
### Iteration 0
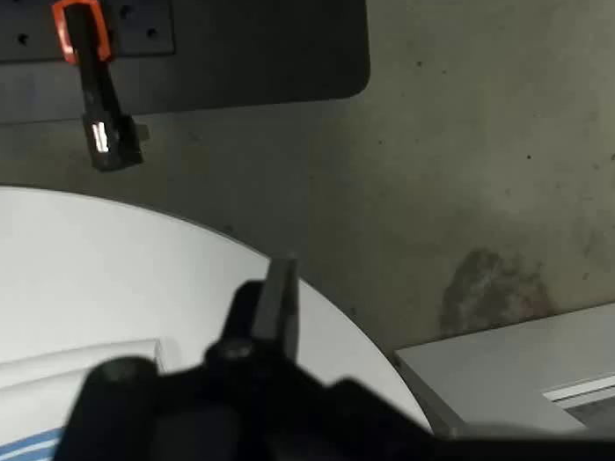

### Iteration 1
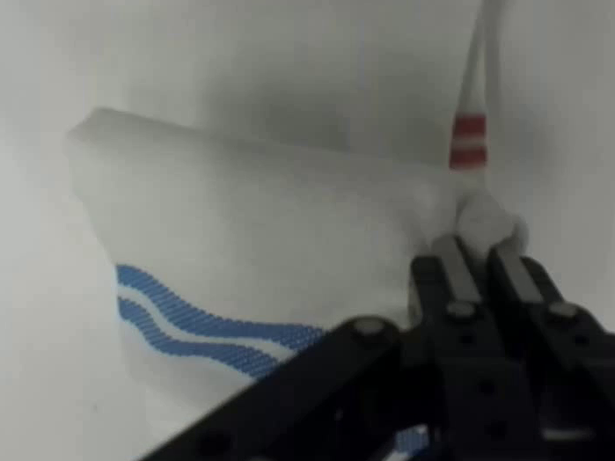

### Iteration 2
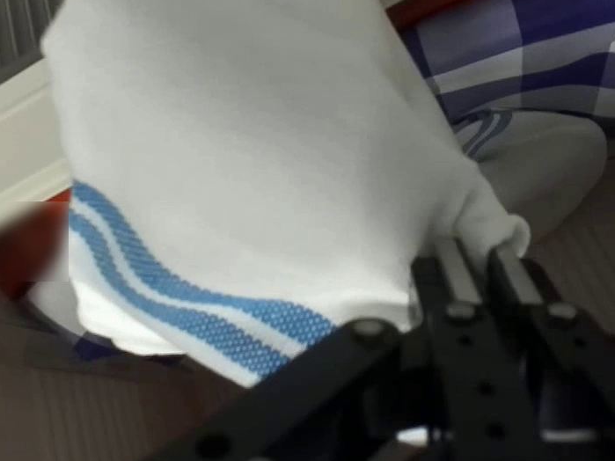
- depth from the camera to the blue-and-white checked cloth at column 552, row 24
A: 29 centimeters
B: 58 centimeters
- A
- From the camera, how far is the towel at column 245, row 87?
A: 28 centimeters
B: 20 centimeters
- B
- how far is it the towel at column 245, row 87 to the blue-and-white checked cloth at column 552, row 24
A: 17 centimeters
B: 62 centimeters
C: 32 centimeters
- A
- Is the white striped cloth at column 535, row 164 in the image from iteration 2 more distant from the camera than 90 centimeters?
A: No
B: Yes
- A
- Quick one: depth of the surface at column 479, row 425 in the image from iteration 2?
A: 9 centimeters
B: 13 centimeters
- A
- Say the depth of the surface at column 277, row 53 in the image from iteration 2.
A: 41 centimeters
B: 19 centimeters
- B
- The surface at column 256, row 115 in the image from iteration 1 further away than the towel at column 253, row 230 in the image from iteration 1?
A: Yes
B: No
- A
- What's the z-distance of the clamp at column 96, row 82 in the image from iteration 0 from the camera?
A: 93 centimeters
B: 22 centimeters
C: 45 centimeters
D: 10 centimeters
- C
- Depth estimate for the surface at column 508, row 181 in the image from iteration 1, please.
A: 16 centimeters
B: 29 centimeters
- B
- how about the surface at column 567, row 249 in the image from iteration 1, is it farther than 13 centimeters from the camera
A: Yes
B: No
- A
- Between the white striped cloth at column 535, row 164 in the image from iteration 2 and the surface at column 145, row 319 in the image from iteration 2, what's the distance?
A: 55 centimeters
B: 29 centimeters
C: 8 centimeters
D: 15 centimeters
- B
